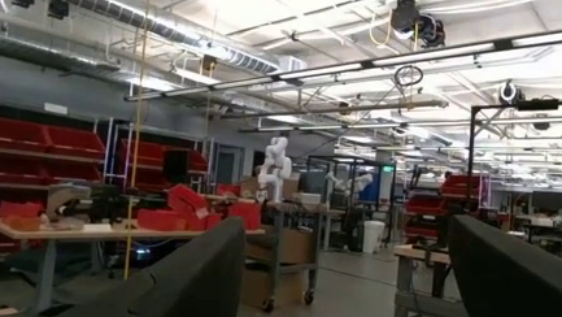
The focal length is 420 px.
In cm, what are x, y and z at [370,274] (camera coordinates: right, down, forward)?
(112.9, 145.8, 518.6)

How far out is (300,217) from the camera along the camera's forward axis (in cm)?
403.6

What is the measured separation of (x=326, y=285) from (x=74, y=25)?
12.732ft

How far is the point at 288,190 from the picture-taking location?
12.576 feet

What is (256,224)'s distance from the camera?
331.1cm

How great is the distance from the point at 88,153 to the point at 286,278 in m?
2.158

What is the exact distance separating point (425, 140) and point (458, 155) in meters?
0.501

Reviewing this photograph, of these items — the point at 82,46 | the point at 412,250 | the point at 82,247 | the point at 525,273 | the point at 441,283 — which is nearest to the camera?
the point at 525,273

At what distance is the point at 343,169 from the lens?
5.781 m

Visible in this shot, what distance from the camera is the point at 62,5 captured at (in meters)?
4.338

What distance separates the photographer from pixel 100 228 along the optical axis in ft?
8.376

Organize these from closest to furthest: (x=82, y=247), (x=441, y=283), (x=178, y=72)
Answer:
(x=441, y=283) < (x=82, y=247) < (x=178, y=72)

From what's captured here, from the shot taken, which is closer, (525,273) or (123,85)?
(525,273)

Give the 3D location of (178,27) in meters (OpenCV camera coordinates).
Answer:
(-1.111, -1.422, 4.639)

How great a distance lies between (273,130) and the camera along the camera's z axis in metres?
5.827

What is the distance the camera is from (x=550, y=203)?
3.682 meters

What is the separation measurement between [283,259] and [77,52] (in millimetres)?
3170

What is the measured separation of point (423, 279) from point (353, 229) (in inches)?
122.69

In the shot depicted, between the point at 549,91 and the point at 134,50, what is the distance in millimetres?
4948

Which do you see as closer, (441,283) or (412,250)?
(412,250)

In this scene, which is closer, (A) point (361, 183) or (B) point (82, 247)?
(B) point (82, 247)

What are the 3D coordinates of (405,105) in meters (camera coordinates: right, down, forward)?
(1.554, -0.652, 5.129)

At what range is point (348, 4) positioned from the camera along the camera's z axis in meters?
4.366
